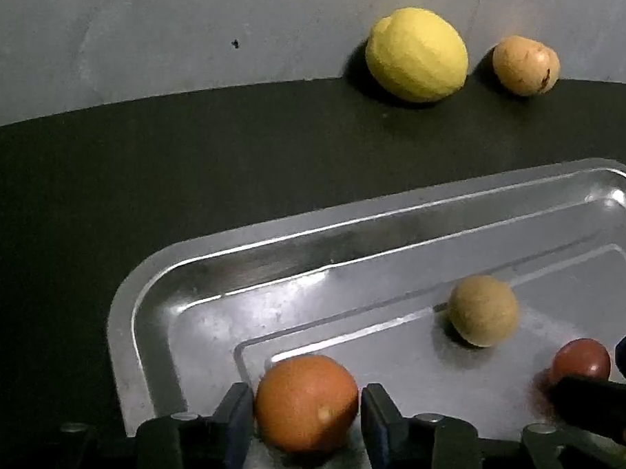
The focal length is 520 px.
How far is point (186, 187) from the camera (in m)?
0.242
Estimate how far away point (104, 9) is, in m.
0.231
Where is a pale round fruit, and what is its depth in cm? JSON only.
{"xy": [483, 309], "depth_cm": 19.0}
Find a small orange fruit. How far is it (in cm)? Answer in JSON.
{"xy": [308, 399], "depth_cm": 15.3}
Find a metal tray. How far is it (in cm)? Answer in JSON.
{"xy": [595, 254], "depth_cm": 24.5}
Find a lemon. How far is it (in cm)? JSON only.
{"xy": [414, 51], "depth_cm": 26.3}
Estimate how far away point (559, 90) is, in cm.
34.4
